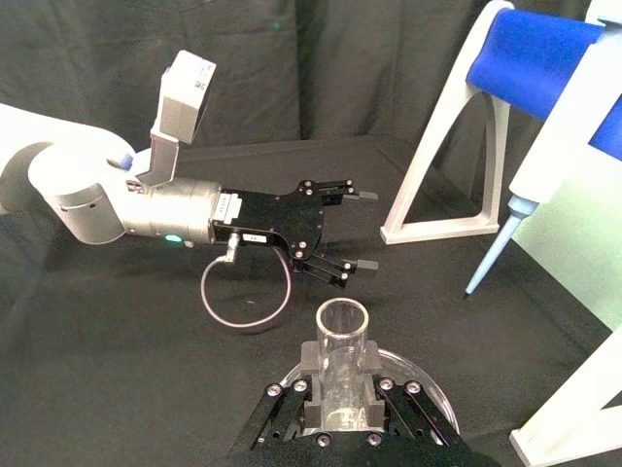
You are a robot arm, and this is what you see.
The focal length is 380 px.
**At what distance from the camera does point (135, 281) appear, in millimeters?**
About 434 millimeters from the camera.

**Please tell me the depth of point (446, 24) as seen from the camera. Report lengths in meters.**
It's roughly 0.663 meters from the lens.

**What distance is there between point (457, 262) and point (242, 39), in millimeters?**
Looks like 488 millimeters.

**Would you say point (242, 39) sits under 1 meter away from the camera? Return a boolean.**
true

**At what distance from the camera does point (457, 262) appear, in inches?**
About 18.7 inches.

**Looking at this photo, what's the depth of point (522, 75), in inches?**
Point (522, 75) sits about 12.7 inches away.

